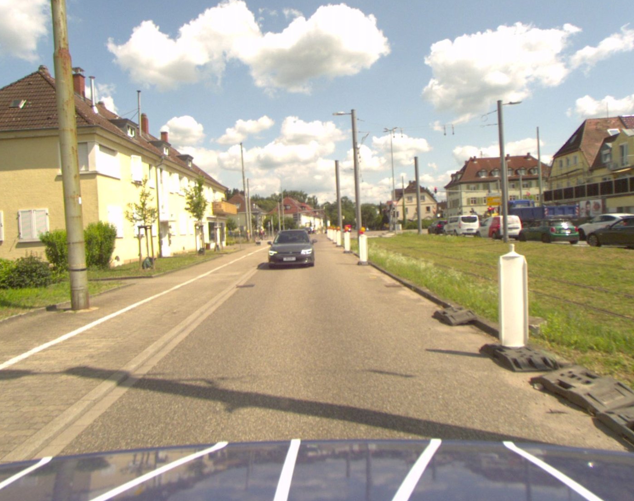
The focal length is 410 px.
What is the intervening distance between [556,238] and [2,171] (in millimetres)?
27675

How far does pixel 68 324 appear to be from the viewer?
24.8 feet

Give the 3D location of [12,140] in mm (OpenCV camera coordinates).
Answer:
(-13682, -4920, 17632)

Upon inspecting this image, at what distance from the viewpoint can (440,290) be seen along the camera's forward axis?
9.15m

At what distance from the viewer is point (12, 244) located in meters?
18.0

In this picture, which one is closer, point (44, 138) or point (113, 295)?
point (113, 295)

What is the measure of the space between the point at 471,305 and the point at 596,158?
161 ft

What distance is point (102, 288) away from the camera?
11863 mm

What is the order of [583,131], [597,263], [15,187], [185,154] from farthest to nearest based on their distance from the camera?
1. [583,131]
2. [185,154]
3. [15,187]
4. [597,263]

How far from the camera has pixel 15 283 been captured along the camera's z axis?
1096 cm

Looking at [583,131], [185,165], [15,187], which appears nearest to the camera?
[15,187]

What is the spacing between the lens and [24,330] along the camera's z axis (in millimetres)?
7195

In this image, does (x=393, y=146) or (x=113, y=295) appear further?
(x=393, y=146)

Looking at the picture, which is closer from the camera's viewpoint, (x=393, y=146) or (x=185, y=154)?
(x=185, y=154)

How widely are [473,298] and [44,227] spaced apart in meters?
18.1

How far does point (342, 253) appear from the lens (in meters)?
24.3

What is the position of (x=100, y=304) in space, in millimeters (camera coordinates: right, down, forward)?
(-5251, 1281, 9740)

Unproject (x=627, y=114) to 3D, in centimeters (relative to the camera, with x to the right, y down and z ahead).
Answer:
(3622, -1604, 5022)

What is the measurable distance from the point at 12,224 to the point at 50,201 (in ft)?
6.69

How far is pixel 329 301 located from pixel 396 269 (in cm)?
500

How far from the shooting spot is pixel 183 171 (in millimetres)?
29859

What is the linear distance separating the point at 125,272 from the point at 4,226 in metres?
6.71

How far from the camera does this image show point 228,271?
16524mm
